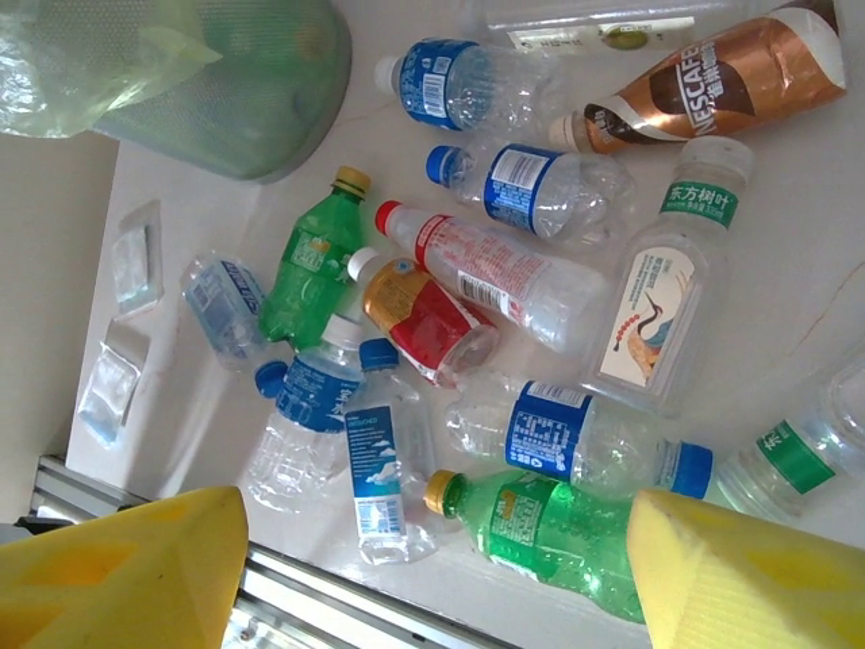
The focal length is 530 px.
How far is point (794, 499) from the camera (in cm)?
26.3
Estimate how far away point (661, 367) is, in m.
0.28
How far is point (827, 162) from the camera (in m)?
0.31
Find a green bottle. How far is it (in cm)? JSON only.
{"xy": [535, 526], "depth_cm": 31.0}
